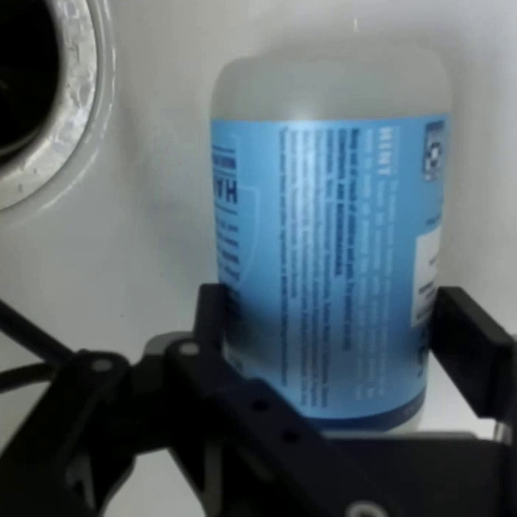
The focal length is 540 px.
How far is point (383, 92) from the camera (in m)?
0.129
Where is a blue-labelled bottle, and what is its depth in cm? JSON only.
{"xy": [326, 261], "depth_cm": 13.9}
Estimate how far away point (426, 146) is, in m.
0.134
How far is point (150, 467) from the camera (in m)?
0.234
